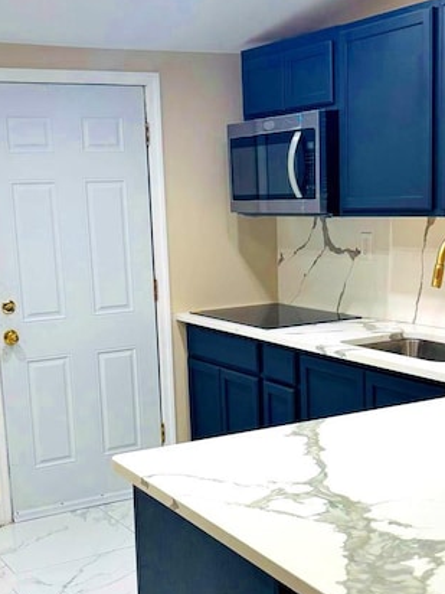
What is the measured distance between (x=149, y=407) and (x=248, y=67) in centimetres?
170

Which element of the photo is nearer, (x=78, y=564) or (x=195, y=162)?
(x=78, y=564)

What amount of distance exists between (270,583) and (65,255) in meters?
2.99

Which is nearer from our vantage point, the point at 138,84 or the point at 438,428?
the point at 438,428

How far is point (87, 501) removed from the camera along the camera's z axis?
442 cm

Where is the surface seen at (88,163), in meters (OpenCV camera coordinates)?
(-0.61, -0.60, 4.32)

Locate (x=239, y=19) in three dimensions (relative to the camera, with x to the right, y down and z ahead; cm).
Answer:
(8, -120, 418)

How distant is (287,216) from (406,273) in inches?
33.2

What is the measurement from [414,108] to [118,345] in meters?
1.84

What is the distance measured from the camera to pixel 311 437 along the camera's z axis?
6.70ft

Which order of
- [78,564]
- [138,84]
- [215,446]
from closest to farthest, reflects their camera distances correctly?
[215,446] < [78,564] < [138,84]

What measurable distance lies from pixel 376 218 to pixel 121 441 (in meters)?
1.63

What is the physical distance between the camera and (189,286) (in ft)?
15.0

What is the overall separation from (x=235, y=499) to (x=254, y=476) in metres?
0.14

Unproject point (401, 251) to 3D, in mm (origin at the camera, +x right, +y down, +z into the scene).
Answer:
(767, -192, 3988)

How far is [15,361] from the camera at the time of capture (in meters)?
4.22

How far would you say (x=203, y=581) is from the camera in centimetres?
175

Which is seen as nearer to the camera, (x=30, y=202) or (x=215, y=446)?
(x=215, y=446)

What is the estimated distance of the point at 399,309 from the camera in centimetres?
401

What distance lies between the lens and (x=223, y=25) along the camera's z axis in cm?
422

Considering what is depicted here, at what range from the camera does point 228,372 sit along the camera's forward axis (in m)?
4.21

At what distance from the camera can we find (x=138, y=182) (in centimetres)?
444

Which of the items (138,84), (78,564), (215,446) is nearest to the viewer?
(215,446)
